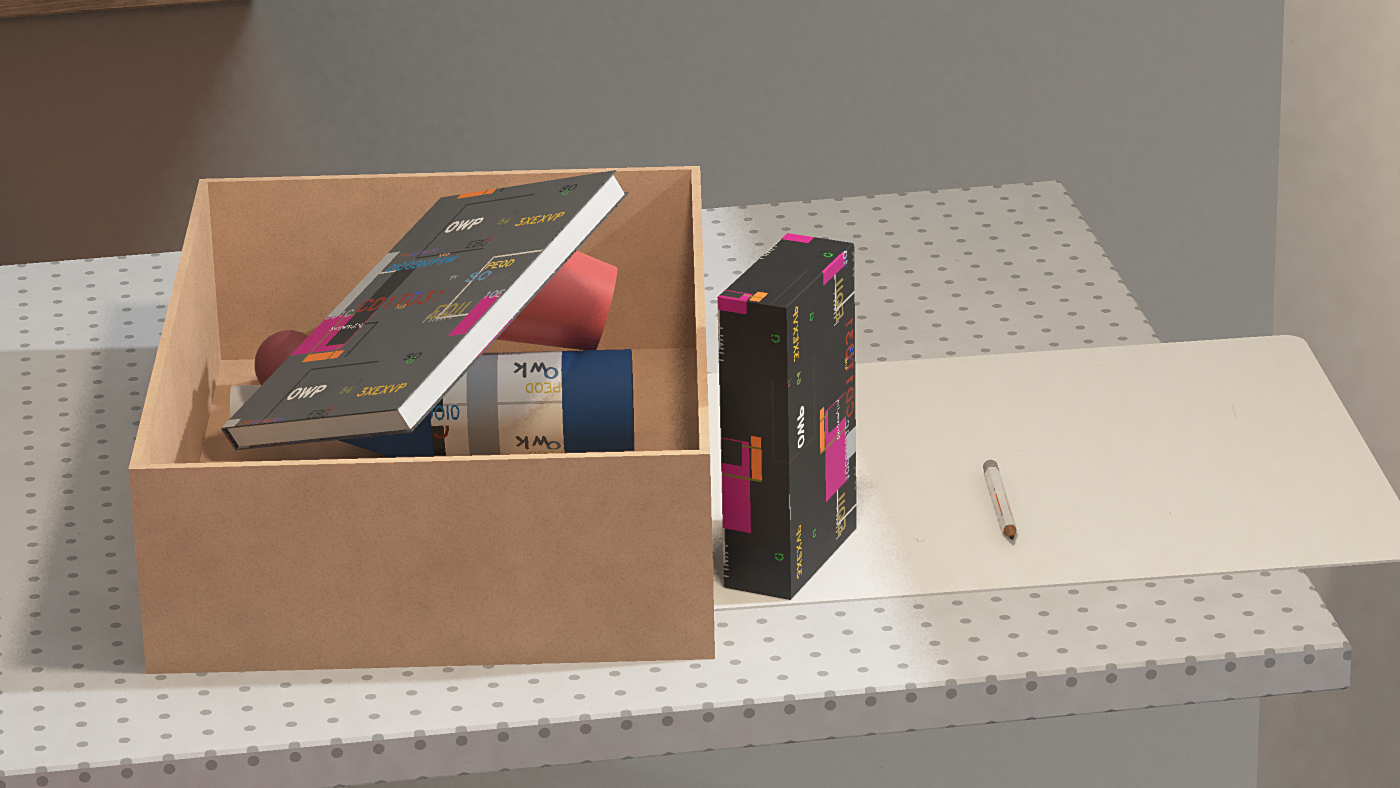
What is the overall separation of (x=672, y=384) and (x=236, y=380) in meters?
0.264

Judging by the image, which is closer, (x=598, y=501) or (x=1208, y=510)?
(x=598, y=501)

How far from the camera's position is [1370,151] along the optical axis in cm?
270.9

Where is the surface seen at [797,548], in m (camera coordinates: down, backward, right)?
(0.083, -2.343, 0.053)

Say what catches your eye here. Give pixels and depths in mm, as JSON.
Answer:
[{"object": "book", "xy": [425, 313], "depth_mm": 2377}, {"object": "pencil", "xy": [1000, 498], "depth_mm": 2436}]

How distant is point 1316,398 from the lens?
2.566 metres

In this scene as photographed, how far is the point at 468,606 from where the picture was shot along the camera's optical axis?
227.7 centimetres

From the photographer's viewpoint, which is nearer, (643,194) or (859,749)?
(643,194)

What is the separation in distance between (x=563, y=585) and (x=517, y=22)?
2.731m

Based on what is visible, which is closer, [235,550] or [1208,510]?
[235,550]

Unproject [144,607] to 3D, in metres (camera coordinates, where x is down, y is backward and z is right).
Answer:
(0.112, -2.275, -0.291)

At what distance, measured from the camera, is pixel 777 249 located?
234.4cm

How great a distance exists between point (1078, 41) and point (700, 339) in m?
2.540

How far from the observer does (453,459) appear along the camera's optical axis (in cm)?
224.3

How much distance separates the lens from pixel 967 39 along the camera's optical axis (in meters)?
4.865

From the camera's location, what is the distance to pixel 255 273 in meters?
2.625

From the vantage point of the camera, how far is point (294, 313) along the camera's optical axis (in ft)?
8.649

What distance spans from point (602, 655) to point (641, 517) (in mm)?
84
